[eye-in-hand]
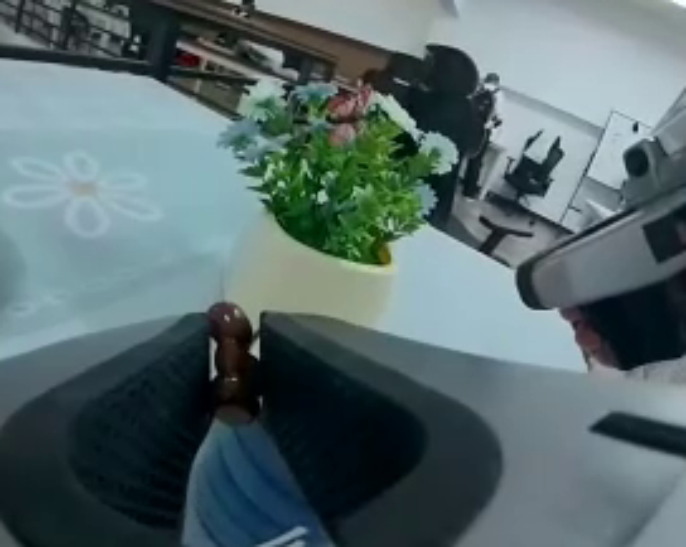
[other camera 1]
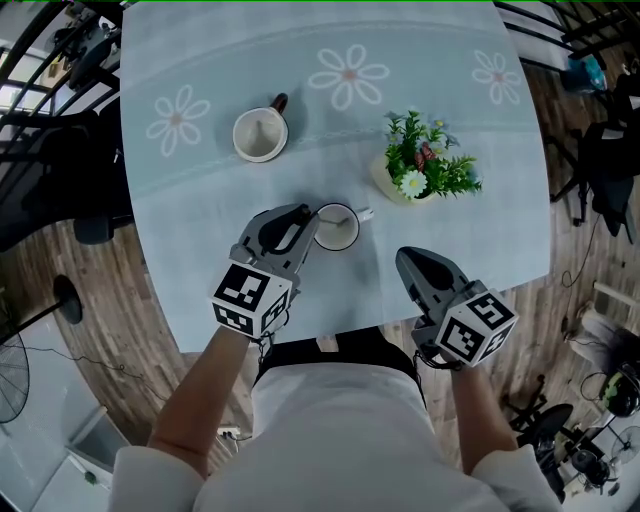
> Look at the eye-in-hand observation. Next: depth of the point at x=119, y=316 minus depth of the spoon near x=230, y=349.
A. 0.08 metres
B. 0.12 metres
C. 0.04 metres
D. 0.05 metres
B. 0.12 metres
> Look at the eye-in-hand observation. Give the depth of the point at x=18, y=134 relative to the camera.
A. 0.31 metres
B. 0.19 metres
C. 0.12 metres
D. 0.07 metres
A. 0.31 metres
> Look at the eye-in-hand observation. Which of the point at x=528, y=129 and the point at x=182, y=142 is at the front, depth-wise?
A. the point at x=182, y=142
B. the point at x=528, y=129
A. the point at x=182, y=142
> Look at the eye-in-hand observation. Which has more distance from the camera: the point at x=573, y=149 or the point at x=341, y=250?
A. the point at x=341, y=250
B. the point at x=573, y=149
B. the point at x=573, y=149
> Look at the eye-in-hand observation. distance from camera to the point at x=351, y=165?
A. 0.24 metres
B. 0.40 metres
A. 0.24 metres
